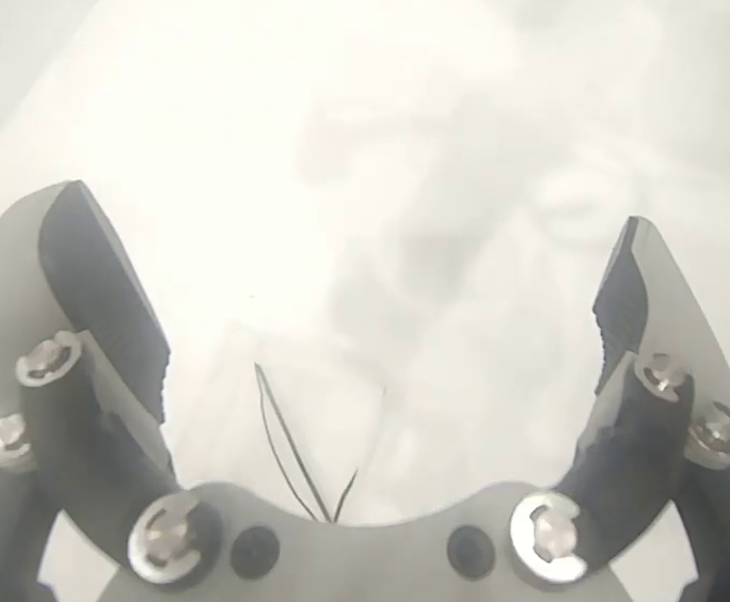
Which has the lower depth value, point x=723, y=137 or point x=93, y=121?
point x=723, y=137
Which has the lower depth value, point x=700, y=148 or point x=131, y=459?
point x=131, y=459
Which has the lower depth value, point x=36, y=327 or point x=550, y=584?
point x=550, y=584
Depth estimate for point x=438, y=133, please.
327 millimeters
